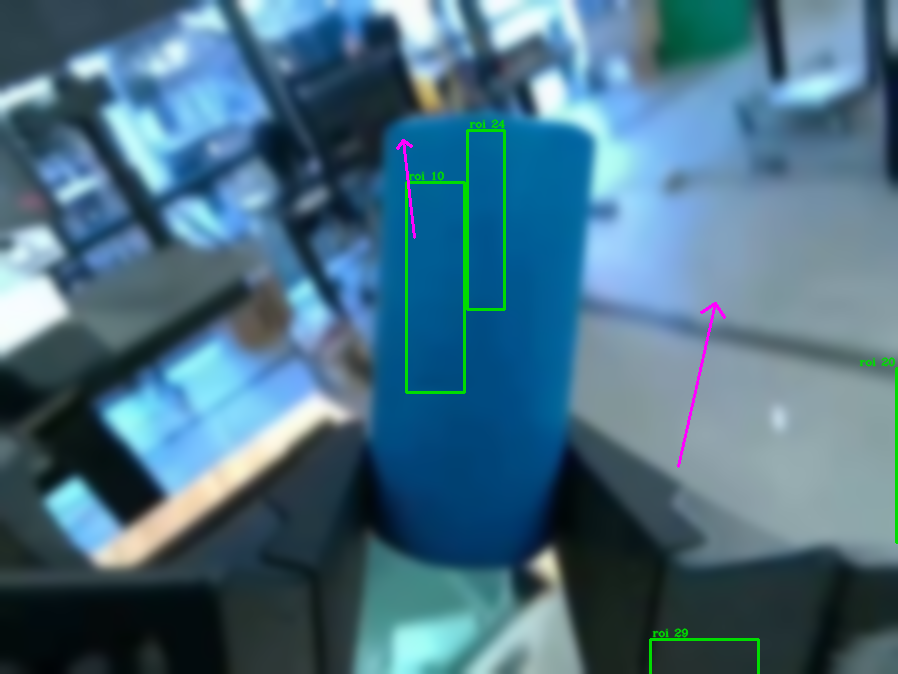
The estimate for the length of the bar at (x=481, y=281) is 2.5 inches.
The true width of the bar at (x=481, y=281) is 1.1 inches.
